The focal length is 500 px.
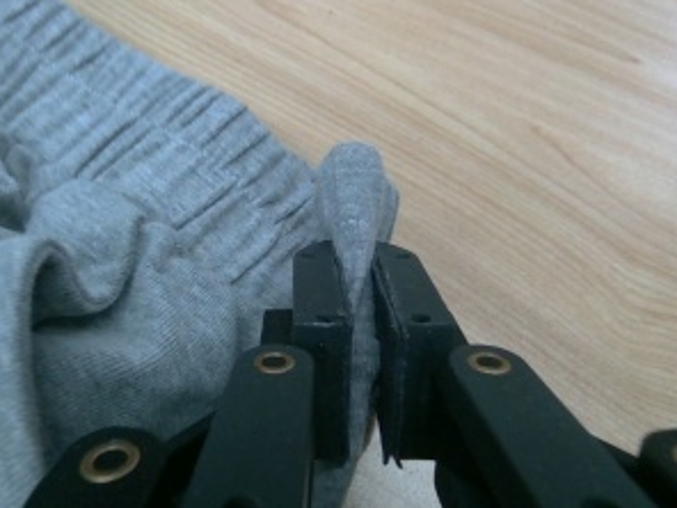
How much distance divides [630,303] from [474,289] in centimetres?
4.8

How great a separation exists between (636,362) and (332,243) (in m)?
0.100

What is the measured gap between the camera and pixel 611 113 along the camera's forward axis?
7.46 inches

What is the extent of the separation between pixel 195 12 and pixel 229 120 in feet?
0.194

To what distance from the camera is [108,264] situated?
11.2cm

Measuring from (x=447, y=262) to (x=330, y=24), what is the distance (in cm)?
10.6

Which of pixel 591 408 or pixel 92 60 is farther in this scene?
pixel 92 60

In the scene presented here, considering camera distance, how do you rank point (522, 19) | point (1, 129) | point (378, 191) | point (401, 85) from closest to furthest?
point (378, 191)
point (1, 129)
point (401, 85)
point (522, 19)

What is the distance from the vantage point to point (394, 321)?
0.081 metres

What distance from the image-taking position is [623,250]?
164 mm

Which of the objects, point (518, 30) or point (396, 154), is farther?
point (518, 30)

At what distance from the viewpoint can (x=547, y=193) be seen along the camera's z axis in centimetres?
17.0

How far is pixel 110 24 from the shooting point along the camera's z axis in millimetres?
180

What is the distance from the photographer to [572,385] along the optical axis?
0.143m

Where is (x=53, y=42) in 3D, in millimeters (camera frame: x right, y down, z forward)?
(-101, -75, 168)

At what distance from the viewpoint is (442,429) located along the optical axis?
7.7cm

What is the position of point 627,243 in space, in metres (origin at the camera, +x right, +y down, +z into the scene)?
(0.093, -0.003, 0.166)

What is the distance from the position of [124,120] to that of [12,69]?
4.7 centimetres

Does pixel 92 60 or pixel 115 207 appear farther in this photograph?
pixel 92 60

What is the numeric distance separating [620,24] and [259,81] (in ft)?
0.503

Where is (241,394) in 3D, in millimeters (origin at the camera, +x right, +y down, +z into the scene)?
(-12, 18, 63)

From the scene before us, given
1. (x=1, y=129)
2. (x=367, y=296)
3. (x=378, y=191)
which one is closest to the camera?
(x=367, y=296)

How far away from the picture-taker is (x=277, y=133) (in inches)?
6.59
